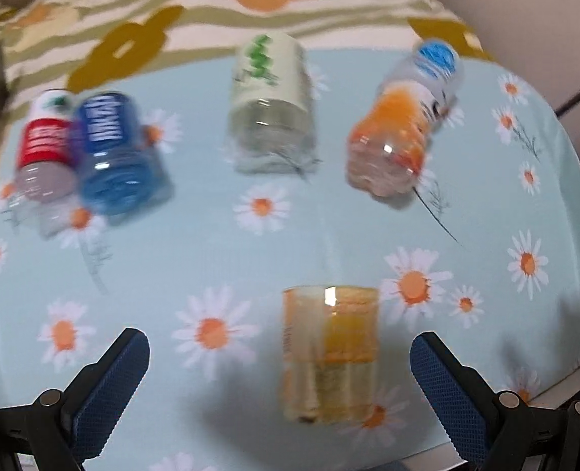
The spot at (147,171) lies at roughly 20.9 centimeters from the camera.
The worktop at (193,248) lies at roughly 22.8 centimeters from the camera.
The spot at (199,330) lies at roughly 21.0 centimeters from the camera.
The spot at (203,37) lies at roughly 51.1 centimeters from the camera.
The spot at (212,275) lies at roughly 22.3 centimeters from the camera.
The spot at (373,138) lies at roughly 20.3 centimeters from the camera.
